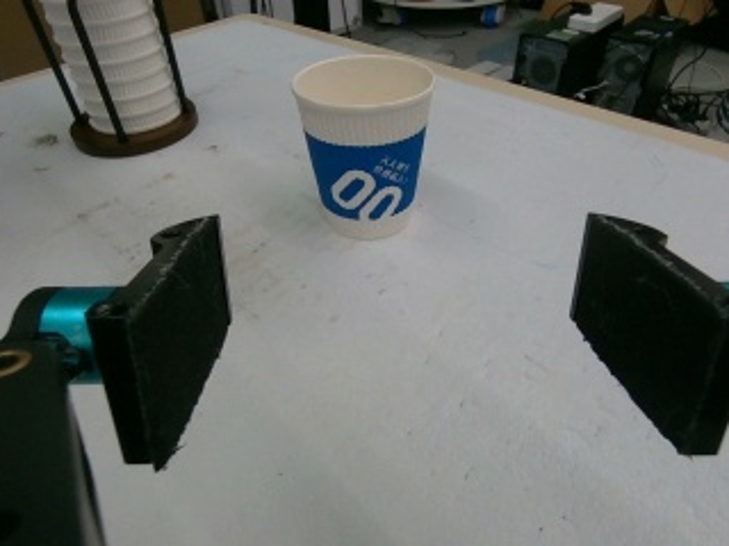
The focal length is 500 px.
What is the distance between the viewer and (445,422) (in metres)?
0.22

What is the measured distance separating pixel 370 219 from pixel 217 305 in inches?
7.70

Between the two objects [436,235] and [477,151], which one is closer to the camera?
[436,235]

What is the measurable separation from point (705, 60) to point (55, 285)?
9.163ft

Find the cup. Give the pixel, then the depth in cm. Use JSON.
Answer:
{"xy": [365, 144], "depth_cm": 26.2}

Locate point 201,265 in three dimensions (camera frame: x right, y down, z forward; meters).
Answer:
(-0.033, -0.002, 0.101)

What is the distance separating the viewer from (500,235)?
31.2 centimetres

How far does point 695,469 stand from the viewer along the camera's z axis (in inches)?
7.74

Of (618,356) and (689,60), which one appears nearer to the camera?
(618,356)

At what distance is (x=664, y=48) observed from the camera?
1.51 metres

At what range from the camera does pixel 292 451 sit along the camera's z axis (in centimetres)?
20.8

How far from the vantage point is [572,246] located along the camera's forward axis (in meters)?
0.30

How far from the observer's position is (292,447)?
0.21 metres

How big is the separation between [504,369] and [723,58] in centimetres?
277.4

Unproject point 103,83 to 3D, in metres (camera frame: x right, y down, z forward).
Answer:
(-0.199, -0.145, 0.375)

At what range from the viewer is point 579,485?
193 millimetres

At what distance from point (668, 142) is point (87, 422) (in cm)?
44.0

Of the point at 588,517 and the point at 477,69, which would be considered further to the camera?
the point at 477,69
